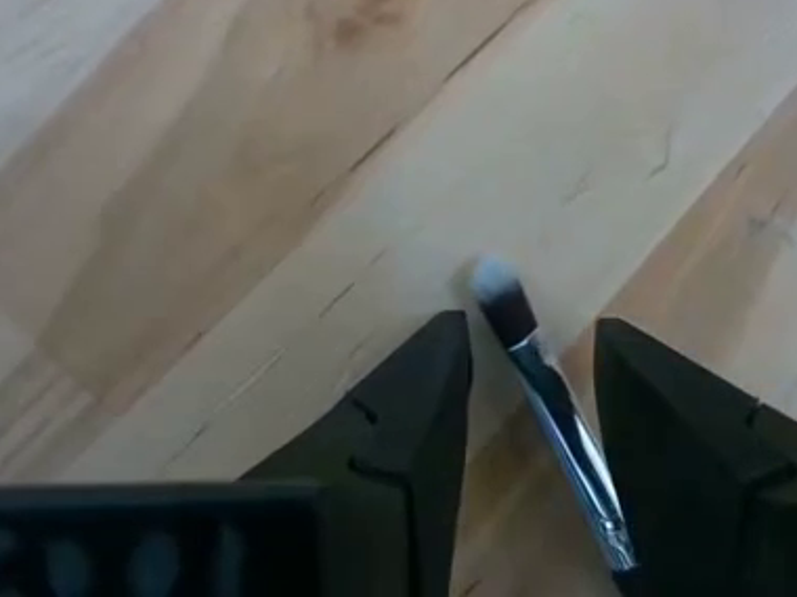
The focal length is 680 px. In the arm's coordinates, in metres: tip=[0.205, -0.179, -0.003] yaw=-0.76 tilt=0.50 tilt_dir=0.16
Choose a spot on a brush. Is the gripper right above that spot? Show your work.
Brush: at (496, 281)
Where the gripper would land: (534, 344)
Gap right in the picture ≈ -0.009 m
Gap up in the picture ≈ 0.011 m
Picture right, in the arm's axes = (cos(yaw), sin(yaw)) = (cos(-0.76), sin(-0.76)) = (0.725, -0.689)
Picture up, in the arm's axes = (-sin(yaw), cos(yaw)) = (0.689, 0.725)
Move = gap right × picture right + gap up × picture up = -0.009 × (0.725, -0.689) + 0.011 × (0.689, 0.725) = (0.001, 0.014) m
New position = tip + move = (0.205, -0.179) + (0.001, 0.014) = (0.206, -0.165) m
Distance to move = √(0.001² + 0.014²) = 0.014 m
Lined up (within 0.02 m)? 0.014 < 0.02, so yes
